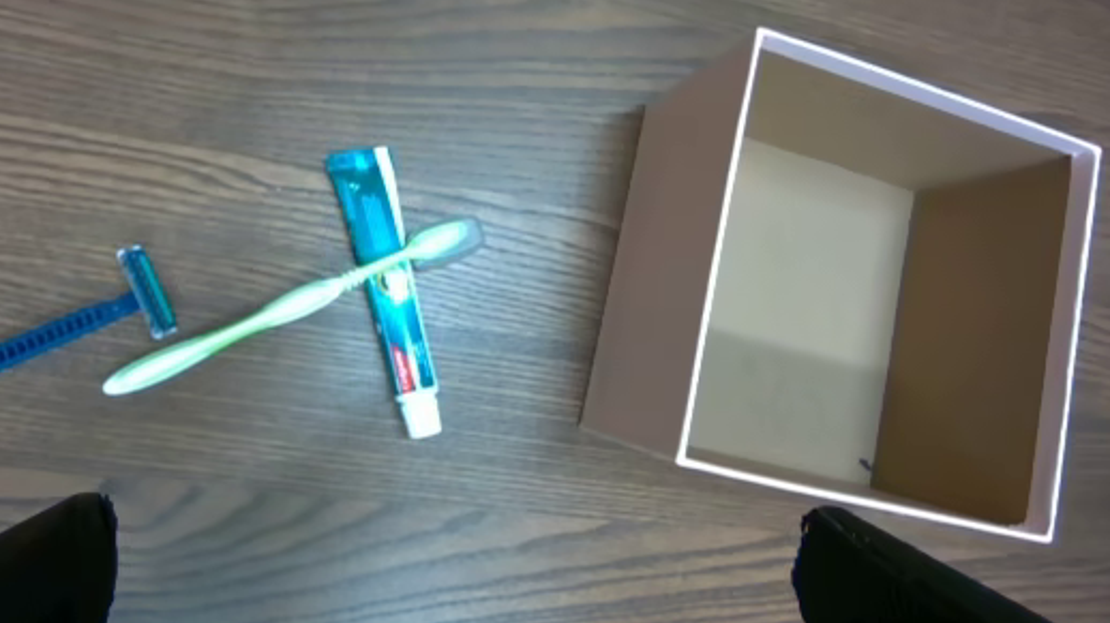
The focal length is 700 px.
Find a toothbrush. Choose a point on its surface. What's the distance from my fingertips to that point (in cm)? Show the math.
Where the fingertips would meet: pixel (453, 531), depth ≈ 9.5 cm
Toothbrush: pixel (451, 238), depth ≈ 34.3 cm
Ahead = object depth − fingertip depth = 34.3 − 9.5 = 24.8 cm
Right of the fingertips ≈ -0.4 cm
Down from the fingertips ≈ -5.6 cm
Distance = √(ahead² + right² + down²) = √(24.8² + (-0.4)² + (-5.6)²) = 25.4 cm
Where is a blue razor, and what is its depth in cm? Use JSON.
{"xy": [84, 322], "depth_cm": 31.8}
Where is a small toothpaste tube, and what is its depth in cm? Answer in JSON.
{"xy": [361, 172], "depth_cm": 34.9}
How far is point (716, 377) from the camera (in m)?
0.39
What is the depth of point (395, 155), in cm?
36.1
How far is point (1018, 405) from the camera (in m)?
0.33
